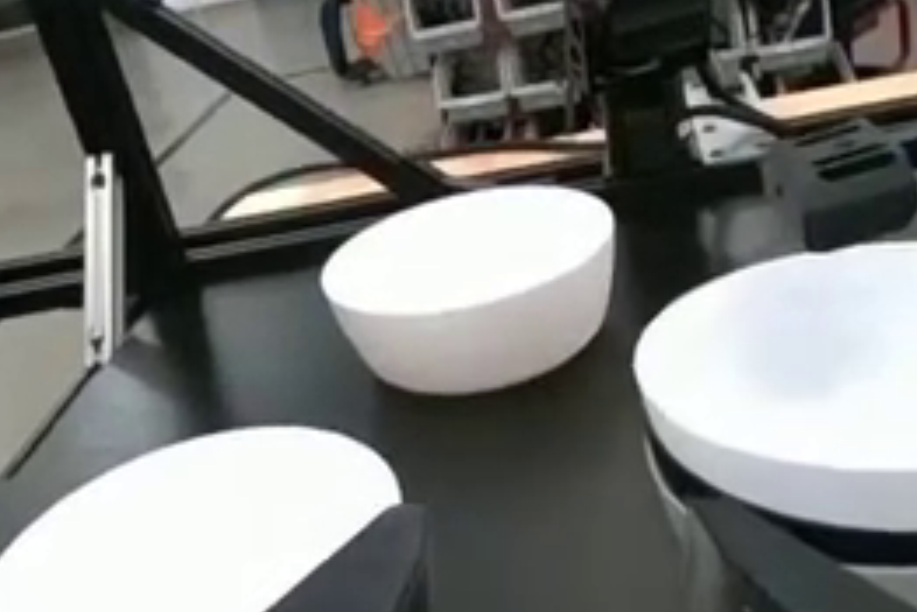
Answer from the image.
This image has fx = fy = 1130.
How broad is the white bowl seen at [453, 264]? 14.9 centimeters
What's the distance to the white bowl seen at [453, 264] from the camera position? 65.6 centimeters
